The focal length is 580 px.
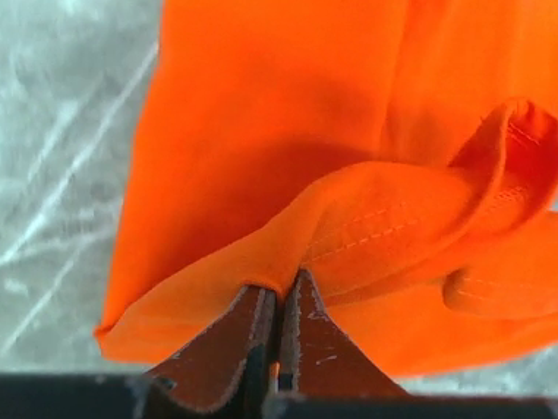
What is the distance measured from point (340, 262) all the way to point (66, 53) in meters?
0.128

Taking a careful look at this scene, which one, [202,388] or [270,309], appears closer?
[202,388]

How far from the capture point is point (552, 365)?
353 mm

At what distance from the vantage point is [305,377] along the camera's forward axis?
7.9 centimetres

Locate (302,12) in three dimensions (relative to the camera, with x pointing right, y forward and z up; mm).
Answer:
(9, 221, 76)

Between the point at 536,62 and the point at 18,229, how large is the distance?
0.238 metres

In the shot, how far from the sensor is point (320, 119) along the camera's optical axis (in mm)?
236

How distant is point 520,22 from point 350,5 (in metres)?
0.085

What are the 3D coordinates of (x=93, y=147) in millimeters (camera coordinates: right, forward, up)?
(-70, 221, 24)

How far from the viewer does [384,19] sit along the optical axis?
0.230 m

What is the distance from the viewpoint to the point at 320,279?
148 millimetres

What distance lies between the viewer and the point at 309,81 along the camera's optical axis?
0.757 ft

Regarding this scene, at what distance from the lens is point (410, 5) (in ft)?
0.773

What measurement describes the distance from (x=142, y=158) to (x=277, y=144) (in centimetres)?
5.3

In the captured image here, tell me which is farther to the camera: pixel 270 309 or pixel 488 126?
pixel 488 126

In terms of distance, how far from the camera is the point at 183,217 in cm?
23.0

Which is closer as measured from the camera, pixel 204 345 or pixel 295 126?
pixel 204 345

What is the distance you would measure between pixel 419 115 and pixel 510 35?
56 millimetres

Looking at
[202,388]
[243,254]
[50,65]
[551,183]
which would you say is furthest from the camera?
[50,65]

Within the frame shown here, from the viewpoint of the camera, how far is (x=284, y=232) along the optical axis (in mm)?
143

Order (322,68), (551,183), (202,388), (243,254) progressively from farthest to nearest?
(322,68) → (551,183) → (243,254) → (202,388)

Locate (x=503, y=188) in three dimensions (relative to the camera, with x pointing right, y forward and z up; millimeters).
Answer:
(66, 165, 6)

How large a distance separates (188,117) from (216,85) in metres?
0.016
